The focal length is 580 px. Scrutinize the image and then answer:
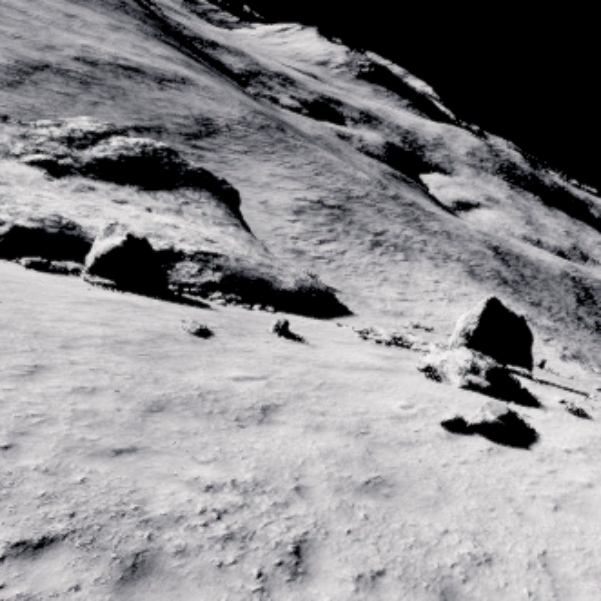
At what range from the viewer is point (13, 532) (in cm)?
658

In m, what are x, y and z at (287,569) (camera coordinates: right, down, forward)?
(-0.16, 3.52, 7.18)

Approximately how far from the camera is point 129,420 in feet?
32.0

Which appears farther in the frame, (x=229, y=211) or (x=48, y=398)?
(x=229, y=211)

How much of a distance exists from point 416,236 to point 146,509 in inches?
2644

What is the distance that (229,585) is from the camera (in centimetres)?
668

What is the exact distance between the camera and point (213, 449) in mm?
9595

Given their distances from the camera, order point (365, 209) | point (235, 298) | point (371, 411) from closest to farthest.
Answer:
point (371, 411)
point (235, 298)
point (365, 209)

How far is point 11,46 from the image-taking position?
74.9 m

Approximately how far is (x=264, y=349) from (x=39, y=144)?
1206 inches

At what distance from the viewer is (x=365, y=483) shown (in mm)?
9680

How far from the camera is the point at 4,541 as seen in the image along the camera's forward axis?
6417mm

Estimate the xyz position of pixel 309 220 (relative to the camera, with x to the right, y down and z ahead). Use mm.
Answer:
(1236, -7709, 61673)

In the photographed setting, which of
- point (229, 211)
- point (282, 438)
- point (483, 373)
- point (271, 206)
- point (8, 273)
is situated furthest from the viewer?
point (271, 206)

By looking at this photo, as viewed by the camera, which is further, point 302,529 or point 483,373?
point 483,373

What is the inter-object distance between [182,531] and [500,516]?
222 inches

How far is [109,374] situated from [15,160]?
100 ft

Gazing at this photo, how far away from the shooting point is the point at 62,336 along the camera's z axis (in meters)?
12.6

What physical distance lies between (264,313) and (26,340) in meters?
12.8

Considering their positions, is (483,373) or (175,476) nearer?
(175,476)

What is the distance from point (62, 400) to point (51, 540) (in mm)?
3478

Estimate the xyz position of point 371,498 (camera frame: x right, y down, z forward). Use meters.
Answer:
(1.20, 3.33, 9.27)

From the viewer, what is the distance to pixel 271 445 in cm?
1019
